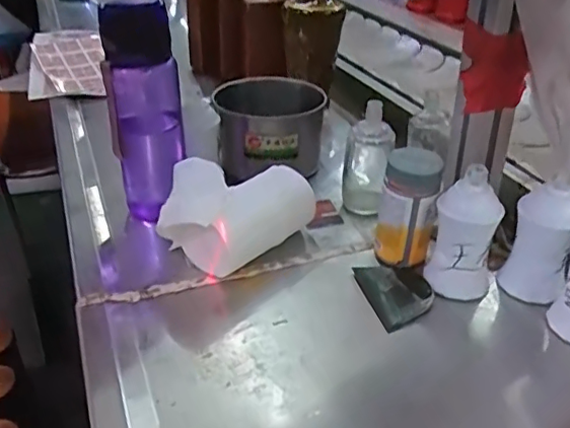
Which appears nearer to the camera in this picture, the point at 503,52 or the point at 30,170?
the point at 503,52

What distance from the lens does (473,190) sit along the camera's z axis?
1.625 feet

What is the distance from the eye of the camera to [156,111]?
2.117 ft

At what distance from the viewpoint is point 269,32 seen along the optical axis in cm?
98.3

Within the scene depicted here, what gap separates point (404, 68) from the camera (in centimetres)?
102.7

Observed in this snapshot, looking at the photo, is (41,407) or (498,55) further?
(41,407)

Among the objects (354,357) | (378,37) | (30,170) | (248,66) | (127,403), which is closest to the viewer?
(127,403)

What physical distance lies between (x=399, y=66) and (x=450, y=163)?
488 millimetres

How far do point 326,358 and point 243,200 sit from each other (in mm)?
173

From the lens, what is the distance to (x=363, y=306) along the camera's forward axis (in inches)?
20.47

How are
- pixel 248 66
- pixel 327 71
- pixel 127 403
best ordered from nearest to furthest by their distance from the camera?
pixel 127 403 → pixel 327 71 → pixel 248 66

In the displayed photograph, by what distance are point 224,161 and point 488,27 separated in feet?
1.17

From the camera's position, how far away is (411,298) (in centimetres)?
51.8

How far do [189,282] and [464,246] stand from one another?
252 mm

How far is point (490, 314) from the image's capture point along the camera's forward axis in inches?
21.01

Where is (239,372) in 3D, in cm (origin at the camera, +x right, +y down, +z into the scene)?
(-3.5, 12.4, 45.2)

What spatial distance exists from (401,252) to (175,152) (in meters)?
0.26

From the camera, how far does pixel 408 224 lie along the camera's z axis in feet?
1.78

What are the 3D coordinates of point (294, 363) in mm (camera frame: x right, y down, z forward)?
(8, 121, 468)

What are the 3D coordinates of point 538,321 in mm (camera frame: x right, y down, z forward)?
(220, 93, 506)

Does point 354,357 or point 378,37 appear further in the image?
point 378,37

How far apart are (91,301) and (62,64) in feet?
2.37

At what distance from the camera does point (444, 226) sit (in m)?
0.51
